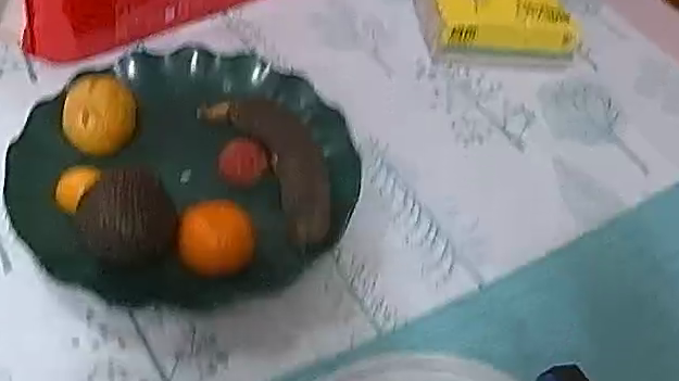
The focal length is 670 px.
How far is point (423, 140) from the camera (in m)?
0.497
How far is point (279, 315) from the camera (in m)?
0.394
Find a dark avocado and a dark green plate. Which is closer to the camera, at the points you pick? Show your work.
Dark avocado: pixel (126, 214), depth ≈ 37.4 cm
Dark green plate: pixel (20, 197), depth ≈ 42.1 cm
Depths: 37.4 < 42.1
Answer: dark avocado
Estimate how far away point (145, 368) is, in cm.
36.8
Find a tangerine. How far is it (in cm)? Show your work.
Location: (214, 238)
Edge pixels: (177, 238), (256, 238)
Apparent span = 256 - 177 = 79 px
True span ≈ 4.6 cm
Depth = focal length × true span / apparent span = 670 × 4.6 / 79 = 39.0 cm
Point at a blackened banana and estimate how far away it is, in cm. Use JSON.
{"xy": [293, 169], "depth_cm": 42.5}
